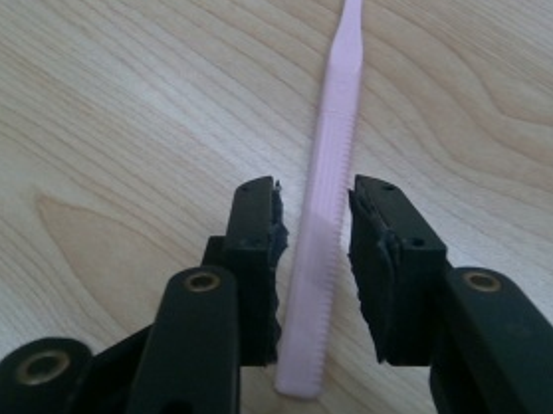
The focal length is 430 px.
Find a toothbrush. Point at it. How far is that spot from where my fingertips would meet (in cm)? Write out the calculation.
Where the fingertips would meet: at (310, 220), depth ~ 11.2 cm
Toothbrush: at (300, 373), depth ~ 12.1 cm
Forward = object depth - fingertip depth = 12.1 - 11.2 = 0.9 cm
Right of the fingertips ~ -0.2 cm
Down from the fingertips ~ 4.4 cm
Distance = sqrt(forward**2 + right**2 + down**2) = sqrt(0.9**2 + (-0.2)**2 + 4.4**2) = 4.5 cm
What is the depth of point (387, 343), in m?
0.08
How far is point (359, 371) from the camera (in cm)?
12.3
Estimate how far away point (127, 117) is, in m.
0.15
